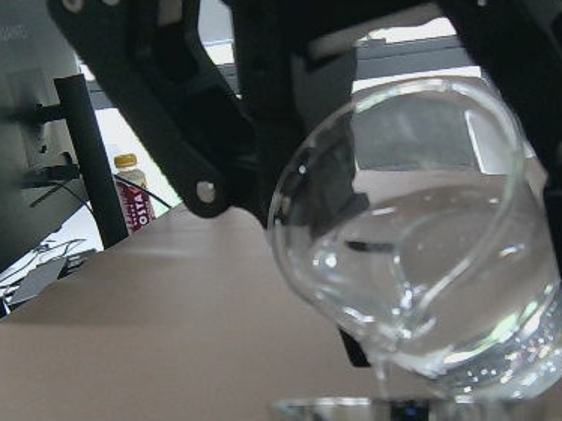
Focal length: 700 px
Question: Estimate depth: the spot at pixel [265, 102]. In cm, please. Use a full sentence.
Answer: The spot at pixel [265, 102] is at a depth of 12.9 cm.

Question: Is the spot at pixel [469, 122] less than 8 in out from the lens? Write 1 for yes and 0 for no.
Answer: 1

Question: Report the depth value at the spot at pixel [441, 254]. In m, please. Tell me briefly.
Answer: The depth of the spot at pixel [441, 254] is 0.121 m.

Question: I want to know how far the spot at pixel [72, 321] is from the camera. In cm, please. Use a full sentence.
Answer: The spot at pixel [72, 321] lies at roughly 75.9 cm from the camera.

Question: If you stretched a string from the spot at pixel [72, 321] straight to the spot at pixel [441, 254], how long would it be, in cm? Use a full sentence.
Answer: The segment joining the spot at pixel [72, 321] and the spot at pixel [441, 254] has a length of 69.3 cm.

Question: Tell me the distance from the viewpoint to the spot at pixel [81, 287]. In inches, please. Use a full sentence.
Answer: The spot at pixel [81, 287] has a depth from the camera of 33.8 in.

